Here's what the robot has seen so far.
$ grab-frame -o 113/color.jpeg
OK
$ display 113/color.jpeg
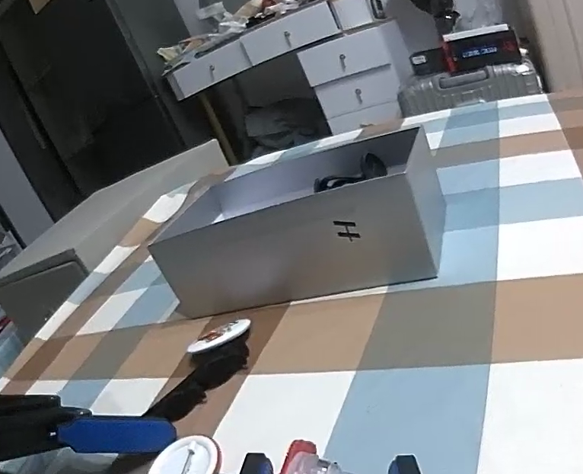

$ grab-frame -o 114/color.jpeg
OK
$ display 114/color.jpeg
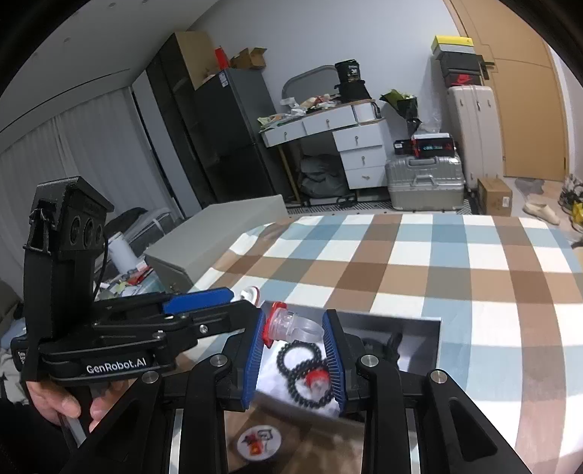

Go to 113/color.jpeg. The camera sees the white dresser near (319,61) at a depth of 176.3 centimeters.
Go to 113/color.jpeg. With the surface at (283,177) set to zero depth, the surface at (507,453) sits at -22.4 centimeters.
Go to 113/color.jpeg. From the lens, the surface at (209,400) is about 23.9 centimeters away.
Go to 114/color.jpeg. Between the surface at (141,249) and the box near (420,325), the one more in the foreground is the box near (420,325).
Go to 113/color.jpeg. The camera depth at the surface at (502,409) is 15.7 centimeters.
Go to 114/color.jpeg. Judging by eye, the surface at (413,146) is 112.5 centimeters from the camera.
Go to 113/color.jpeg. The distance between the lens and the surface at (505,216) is 28.6 centimeters.
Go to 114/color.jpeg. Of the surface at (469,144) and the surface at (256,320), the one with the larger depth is the surface at (469,144).
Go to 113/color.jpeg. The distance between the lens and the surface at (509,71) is 129.2 centimeters.
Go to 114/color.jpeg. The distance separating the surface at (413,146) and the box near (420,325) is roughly 127.3 centimeters.
